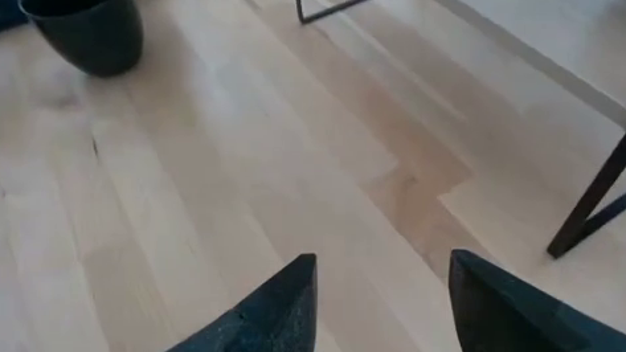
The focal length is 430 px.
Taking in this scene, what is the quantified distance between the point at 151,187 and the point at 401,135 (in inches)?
9.58

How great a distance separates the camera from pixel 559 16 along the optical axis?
0.269 meters

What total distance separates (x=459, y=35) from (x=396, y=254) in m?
0.310

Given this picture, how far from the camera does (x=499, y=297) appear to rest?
0.248 feet

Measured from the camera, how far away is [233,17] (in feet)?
1.897

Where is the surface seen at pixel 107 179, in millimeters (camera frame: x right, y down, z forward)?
(-195, 4, 424)

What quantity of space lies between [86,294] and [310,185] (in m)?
0.202

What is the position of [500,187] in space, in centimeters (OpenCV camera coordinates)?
(16.8, 1.0, 37.1)

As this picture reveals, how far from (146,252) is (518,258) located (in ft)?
1.003

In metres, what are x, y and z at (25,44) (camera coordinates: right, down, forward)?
(-0.365, -0.167, 0.582)

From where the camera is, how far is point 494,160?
1.278 feet

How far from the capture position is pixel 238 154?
16.82 inches

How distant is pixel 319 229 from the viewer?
1.194ft

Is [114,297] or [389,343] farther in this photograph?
[114,297]

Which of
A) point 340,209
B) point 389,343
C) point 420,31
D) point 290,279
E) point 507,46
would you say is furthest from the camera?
point 420,31

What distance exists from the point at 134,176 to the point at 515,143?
36.6cm

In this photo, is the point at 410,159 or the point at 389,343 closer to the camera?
the point at 389,343

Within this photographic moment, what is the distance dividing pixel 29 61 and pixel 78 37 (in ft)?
0.466

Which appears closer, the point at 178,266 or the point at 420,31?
the point at 178,266

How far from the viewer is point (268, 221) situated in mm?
374

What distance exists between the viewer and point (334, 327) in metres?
0.310

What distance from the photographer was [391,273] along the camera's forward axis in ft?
1.086

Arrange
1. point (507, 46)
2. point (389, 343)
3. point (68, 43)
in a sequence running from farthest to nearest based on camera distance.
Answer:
point (68, 43), point (389, 343), point (507, 46)
